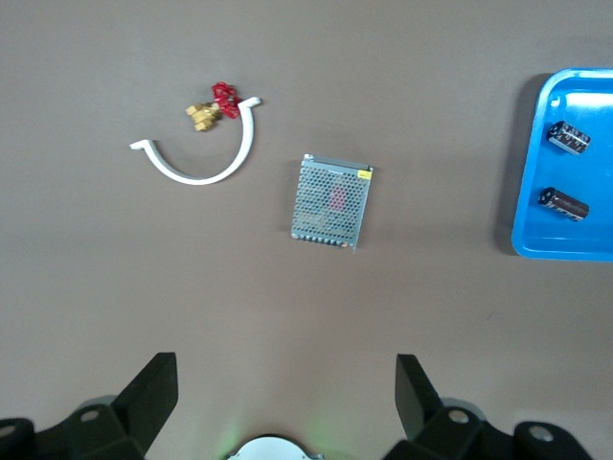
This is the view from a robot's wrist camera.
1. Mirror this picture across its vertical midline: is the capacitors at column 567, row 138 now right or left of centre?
Left.
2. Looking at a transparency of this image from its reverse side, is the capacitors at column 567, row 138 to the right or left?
Left.
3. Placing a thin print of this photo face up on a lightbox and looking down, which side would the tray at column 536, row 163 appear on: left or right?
Right.
